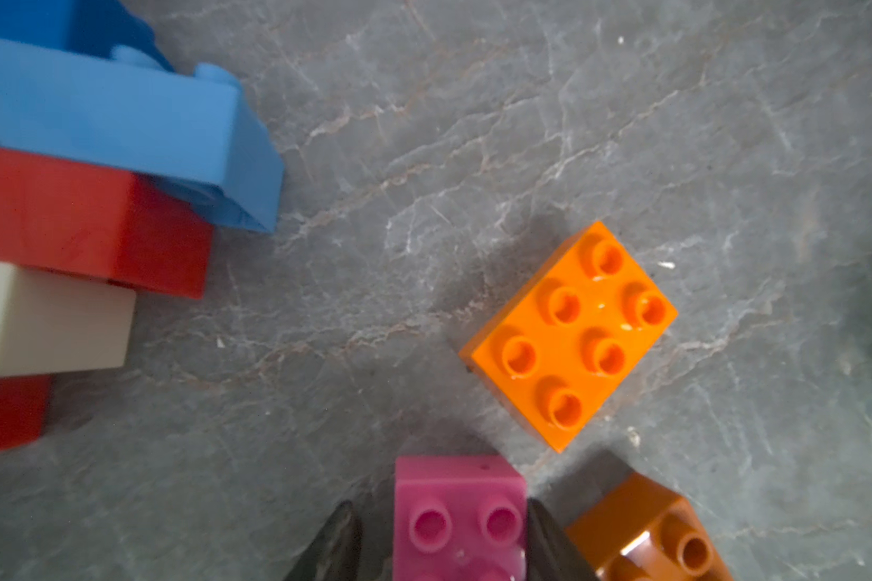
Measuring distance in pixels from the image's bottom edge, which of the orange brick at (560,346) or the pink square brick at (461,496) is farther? the orange brick
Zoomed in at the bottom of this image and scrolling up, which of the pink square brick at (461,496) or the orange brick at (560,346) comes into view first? the pink square brick
